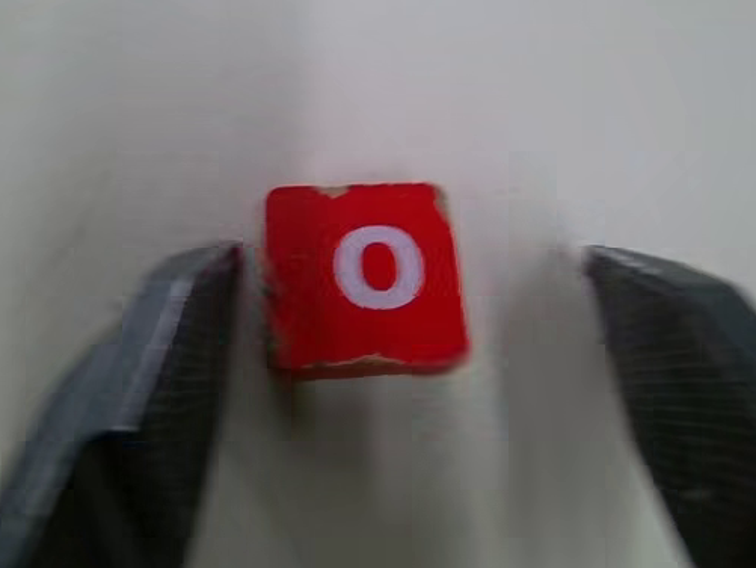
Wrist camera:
Width-wise, the red block located at <361, 268> comes in at 3.0 centimeters.
In camera coordinates, the red block located at <361, 268> has a depth of 9.3 centimeters.
